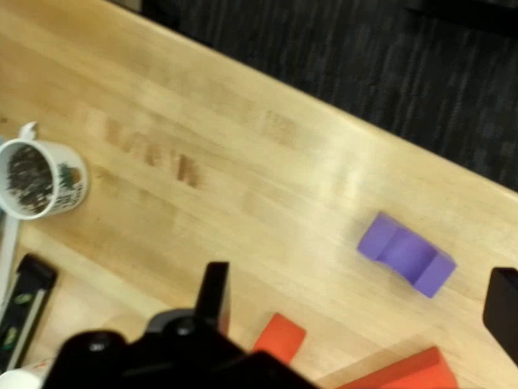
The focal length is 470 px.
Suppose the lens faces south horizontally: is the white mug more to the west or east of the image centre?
East.

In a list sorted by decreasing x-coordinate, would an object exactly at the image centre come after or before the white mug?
Before.

